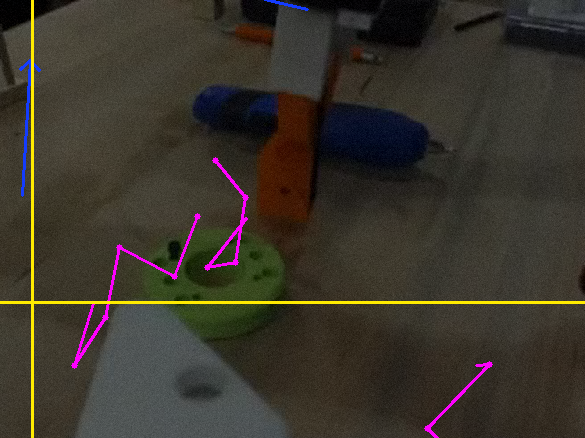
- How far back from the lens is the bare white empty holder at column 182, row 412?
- approximately 105 millimeters
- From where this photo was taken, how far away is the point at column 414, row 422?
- approximately 345 millimeters
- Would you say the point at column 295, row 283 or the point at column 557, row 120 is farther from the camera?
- the point at column 557, row 120
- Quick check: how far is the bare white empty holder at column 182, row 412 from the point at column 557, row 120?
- approximately 619 millimeters
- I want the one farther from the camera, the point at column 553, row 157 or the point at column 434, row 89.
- the point at column 434, row 89
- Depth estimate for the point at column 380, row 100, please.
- approximately 661 millimeters
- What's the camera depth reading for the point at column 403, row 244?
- approximately 468 millimeters
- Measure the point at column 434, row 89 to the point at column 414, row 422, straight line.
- approximately 429 millimeters
